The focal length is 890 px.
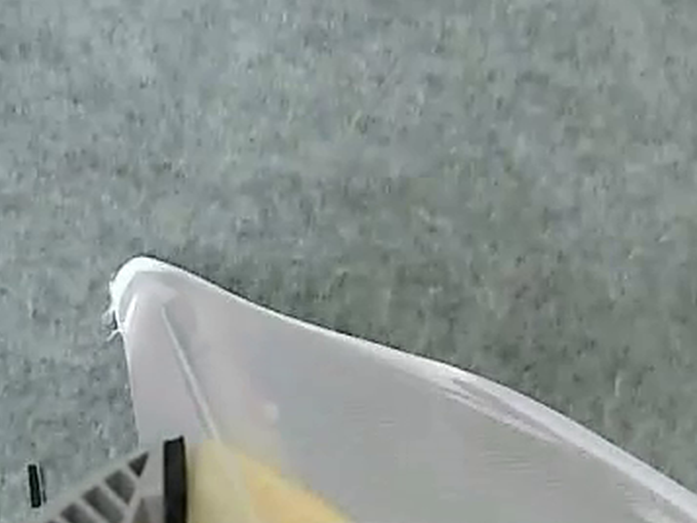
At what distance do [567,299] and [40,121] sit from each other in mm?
176

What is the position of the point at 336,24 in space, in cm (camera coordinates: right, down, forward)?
(-0.4, -7.3, 28.2)

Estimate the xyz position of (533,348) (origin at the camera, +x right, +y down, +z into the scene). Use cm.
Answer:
(5.9, 2.8, 29.8)

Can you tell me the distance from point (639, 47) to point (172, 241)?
0.172 m

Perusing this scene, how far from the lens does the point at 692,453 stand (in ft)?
1.032

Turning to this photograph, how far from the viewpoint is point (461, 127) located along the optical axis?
294mm

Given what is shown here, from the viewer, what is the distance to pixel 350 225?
10.96 inches

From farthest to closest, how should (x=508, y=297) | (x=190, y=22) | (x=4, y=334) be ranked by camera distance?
(x=508, y=297), (x=190, y=22), (x=4, y=334)

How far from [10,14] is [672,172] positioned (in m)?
0.219

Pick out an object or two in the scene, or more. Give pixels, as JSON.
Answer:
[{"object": "pouch", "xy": [465, 453]}]

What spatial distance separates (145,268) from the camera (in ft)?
0.832

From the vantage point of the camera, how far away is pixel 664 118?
32.1cm

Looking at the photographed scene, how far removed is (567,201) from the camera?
306 mm

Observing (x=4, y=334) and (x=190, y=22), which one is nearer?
(x=4, y=334)

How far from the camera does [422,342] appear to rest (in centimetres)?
28.4

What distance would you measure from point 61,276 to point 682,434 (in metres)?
0.211

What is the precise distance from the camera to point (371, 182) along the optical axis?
282 mm

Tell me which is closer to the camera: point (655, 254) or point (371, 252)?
point (371, 252)
